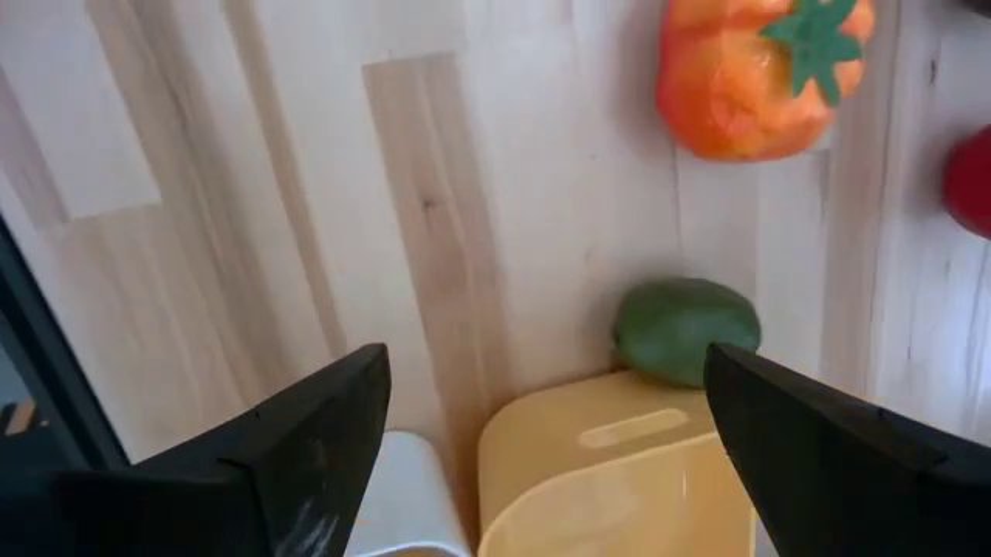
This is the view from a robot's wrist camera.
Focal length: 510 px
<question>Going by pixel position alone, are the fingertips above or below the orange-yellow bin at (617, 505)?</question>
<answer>above</answer>
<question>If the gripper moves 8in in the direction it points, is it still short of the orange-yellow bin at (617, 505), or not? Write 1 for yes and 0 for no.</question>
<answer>0</answer>
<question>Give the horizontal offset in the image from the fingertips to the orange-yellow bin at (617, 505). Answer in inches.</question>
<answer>right by 2.2</answer>
